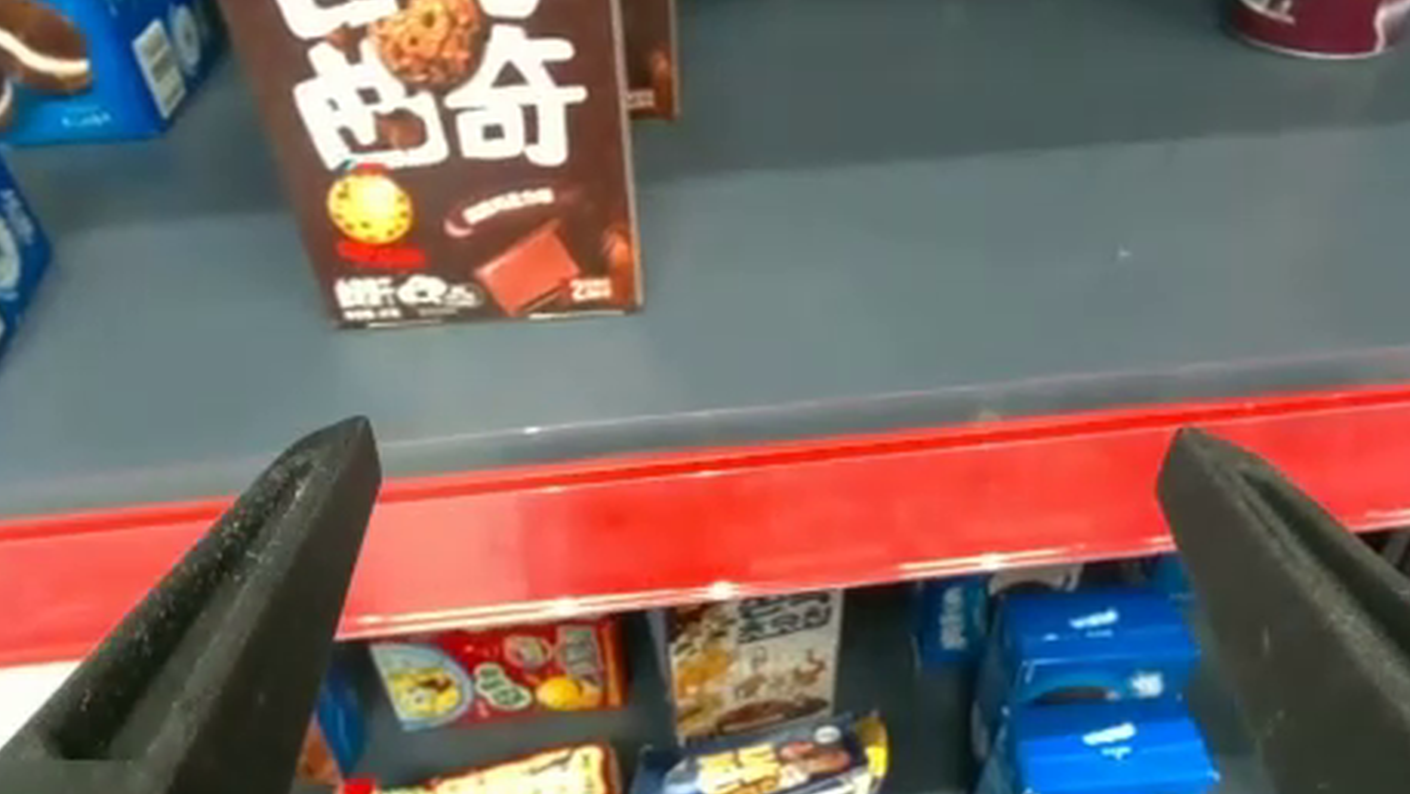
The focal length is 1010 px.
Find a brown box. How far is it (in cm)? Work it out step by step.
Position in the image: (438, 87)
Edges: (273, 138), (627, 118)
Apparent span = √((627 − 273)² + (138 − 118)²) = 355 px
Real span ≈ 8.8 cm
Distance = focal length × real span ÷ apparent span = 1010 × 8.8 ÷ 355 = 25.0 cm
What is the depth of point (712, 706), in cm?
57.7
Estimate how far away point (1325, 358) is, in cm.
26.4
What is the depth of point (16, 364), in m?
0.277
